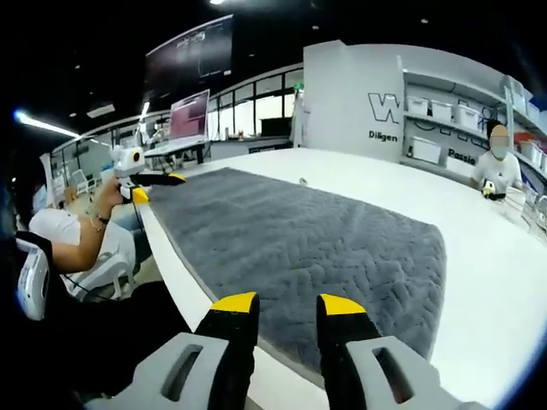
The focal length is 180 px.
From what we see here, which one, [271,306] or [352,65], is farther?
[352,65]

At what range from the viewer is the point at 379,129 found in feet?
7.374

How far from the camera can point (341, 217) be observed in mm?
299

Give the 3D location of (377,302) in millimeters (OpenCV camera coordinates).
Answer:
(88, 86, 141)

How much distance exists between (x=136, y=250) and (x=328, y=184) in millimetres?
886

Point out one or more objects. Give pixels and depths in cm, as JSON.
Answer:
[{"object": "hem", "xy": [283, 354], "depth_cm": 10.6}]

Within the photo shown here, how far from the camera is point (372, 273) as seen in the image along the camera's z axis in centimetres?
17.6

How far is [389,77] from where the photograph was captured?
1.777m

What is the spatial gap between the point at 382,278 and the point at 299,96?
122.10 inches

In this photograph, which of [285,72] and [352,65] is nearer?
[352,65]

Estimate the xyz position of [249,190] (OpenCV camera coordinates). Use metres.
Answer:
(-0.084, -0.053, 0.426)

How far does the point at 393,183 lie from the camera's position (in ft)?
1.717

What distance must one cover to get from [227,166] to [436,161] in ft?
7.646

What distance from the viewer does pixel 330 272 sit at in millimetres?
184

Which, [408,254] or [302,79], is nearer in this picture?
[408,254]

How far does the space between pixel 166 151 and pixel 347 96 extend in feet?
9.031

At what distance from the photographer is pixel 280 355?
106 mm

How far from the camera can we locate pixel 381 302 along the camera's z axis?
14.0 centimetres
